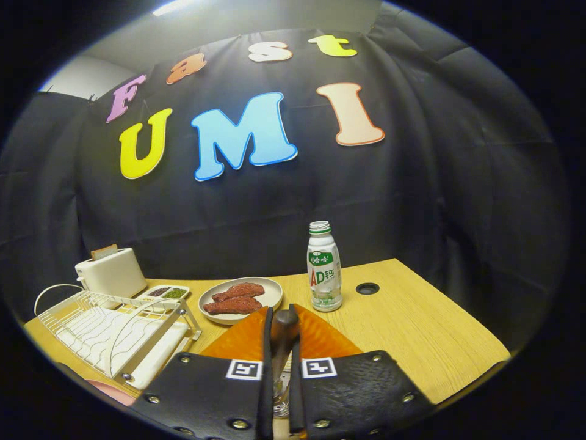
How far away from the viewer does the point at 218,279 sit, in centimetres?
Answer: 61.3cm
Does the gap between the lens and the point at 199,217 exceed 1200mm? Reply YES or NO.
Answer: NO
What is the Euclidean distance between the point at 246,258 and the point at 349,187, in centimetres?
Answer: 39.7cm
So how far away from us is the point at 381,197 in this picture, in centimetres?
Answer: 56.6cm
